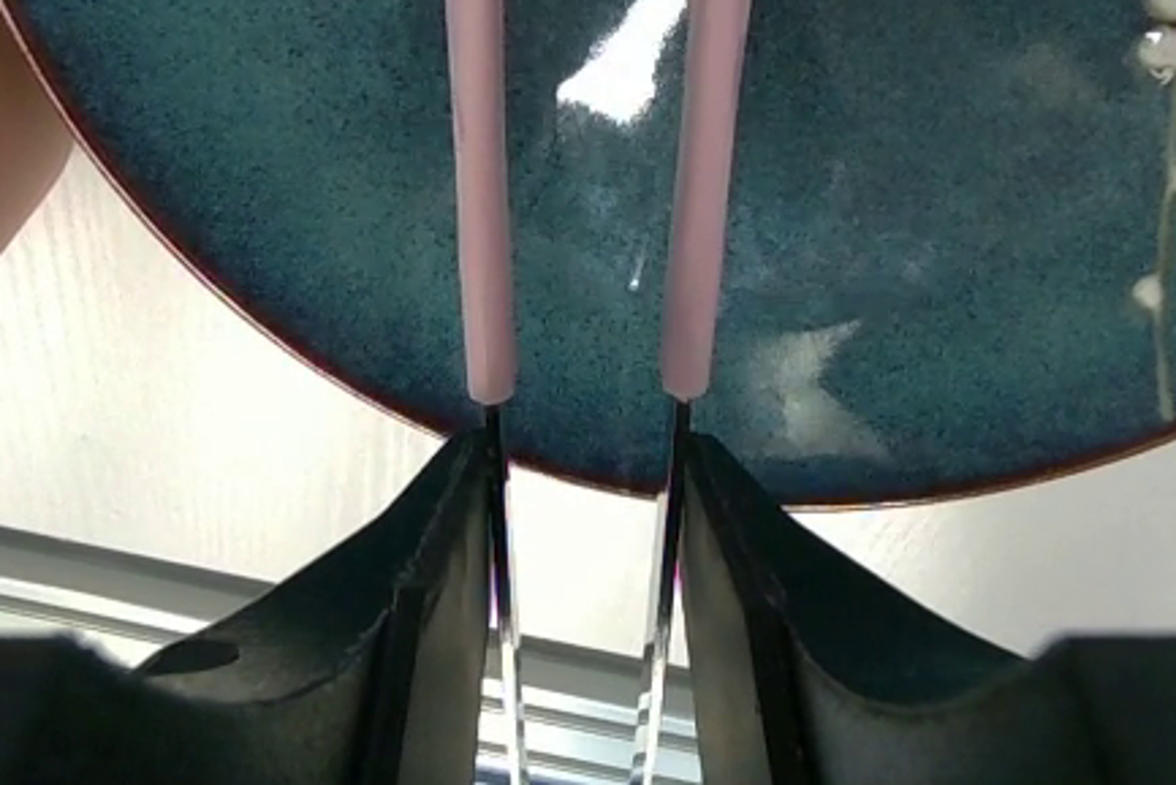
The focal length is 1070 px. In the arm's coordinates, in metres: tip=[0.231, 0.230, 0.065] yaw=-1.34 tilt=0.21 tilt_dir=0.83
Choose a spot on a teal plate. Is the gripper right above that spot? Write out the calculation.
Teal plate: at (207, 58)
Where the gripper would land: (617, 257)
Error right in the image ≈ -0.061 m
Error up in the image ≈ 0.039 m
Image right, in the arm's axes = (cos(yaw), sin(yaw)) = (cos(-1.34), sin(-1.34)) = (0.229, -0.973)
Image up, in the arm's axes = (-sin(yaw), cos(yaw)) = (0.973, 0.229)
Move = error right × image right + error up × image up = -0.061 × (0.229, -0.973) + 0.039 × (0.973, 0.229) = (0.024, 0.068) m
New position = tip + move = (0.231, 0.230) + (0.024, 0.068) = (0.255, 0.298) m
Length of the move = √(0.024² + 0.068²) = 0.072 m
Lined up (within 0.02 m)? 0.072 ≥ 0.02, so no
